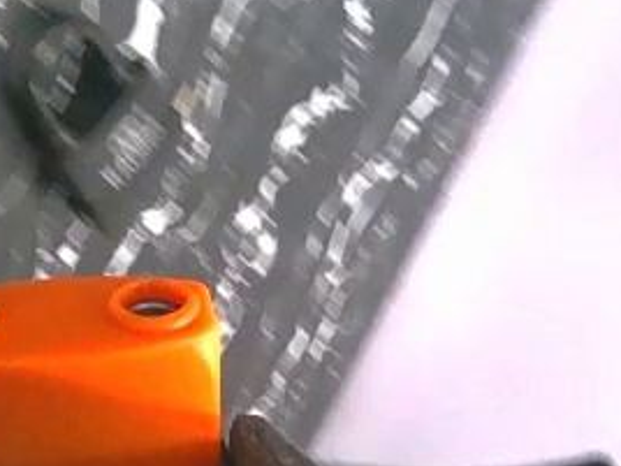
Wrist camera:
**How far is the spot at <244, 151> from where the picture was taken, in cm?**
51.4cm

**I'd like to know the distance between the spot at <557, 198> and the spot at <404, 346>. Use cm.**
15.6cm

**What's the camera's distance to the spot at <295, 79>, in cm?**
52.4cm

**In this picture, how far from the camera is the spot at <323, 260>, in cm?**
64.8cm

